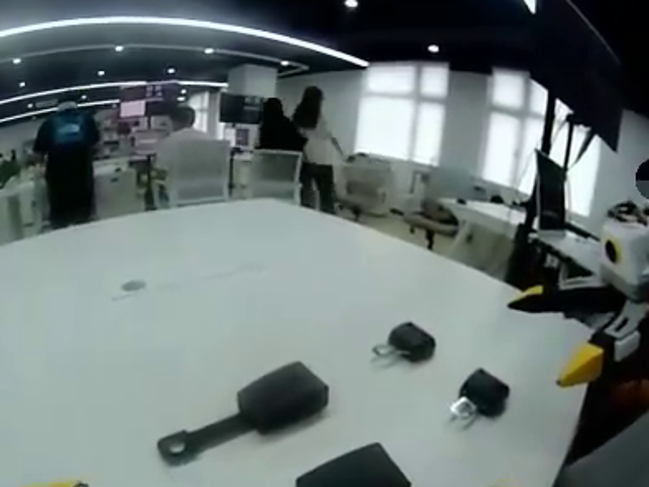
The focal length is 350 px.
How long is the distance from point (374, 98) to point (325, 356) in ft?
19.19

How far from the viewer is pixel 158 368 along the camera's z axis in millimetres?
329

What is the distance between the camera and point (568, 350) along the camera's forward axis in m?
0.49

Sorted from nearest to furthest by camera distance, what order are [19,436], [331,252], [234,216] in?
1. [19,436]
2. [331,252]
3. [234,216]

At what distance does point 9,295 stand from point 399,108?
561.7cm

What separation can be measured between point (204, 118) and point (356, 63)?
2.76m

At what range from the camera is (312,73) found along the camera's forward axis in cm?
640.3

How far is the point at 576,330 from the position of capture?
0.57m

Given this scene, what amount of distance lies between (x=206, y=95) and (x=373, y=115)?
9.781ft

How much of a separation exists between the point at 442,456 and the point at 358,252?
0.57 meters

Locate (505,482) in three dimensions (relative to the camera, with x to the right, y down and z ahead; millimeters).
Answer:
(174, 199, 231)

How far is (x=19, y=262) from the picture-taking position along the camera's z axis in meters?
0.57

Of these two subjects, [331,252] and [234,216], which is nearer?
[331,252]

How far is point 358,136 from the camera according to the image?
582.5 centimetres

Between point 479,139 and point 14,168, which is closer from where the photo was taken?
point 14,168

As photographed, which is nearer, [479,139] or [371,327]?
[371,327]

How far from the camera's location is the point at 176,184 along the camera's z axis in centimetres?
278.5

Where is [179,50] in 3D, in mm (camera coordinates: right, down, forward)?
(-2227, -3405, 4938)

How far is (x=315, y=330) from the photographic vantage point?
450 millimetres

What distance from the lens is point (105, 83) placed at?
185.11 inches

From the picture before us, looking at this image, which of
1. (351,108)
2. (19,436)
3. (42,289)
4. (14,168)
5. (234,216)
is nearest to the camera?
(19,436)

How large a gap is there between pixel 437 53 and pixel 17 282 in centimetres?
576.9

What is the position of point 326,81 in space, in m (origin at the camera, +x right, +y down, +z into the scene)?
(0.127, -3.082, 6.169)
